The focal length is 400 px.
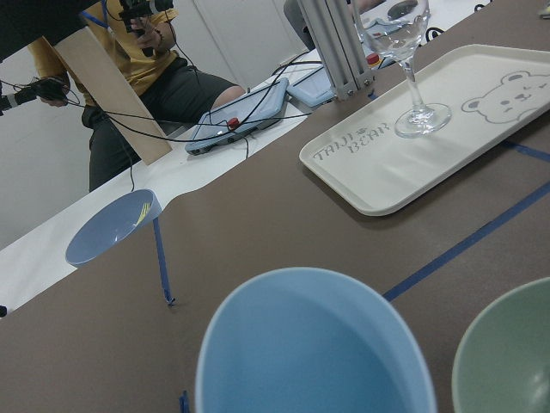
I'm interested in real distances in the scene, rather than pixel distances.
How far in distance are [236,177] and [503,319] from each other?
0.464m

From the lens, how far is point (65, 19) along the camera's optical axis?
100.4 cm

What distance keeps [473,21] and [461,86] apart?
22.1cm

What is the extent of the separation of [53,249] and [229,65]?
171.7cm

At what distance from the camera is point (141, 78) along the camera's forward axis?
1470 millimetres

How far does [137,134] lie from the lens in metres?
1.173

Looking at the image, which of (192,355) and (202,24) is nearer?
(192,355)

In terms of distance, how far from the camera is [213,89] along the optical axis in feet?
4.570

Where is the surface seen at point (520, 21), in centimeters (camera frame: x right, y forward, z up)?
(36.5, 59.2, 28.0)

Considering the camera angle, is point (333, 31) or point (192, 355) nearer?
point (192, 355)

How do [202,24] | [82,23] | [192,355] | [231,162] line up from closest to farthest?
1. [192,355]
2. [231,162]
3. [82,23]
4. [202,24]

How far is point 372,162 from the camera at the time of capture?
49.4 cm

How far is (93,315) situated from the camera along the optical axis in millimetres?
531

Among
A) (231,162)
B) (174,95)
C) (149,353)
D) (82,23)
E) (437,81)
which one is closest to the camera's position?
(149,353)

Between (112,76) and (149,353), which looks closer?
(149,353)

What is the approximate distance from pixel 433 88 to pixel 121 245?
1.741 feet

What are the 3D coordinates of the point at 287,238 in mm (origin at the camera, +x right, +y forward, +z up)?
(14, 461, -34)

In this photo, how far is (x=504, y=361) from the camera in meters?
0.231

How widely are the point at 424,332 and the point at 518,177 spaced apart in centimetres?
18.0

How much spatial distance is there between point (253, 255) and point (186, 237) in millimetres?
146

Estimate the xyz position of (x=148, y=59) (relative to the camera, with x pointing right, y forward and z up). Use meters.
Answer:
(-0.471, 1.480, 0.552)

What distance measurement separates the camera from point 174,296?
480mm

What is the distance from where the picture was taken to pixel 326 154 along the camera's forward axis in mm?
560
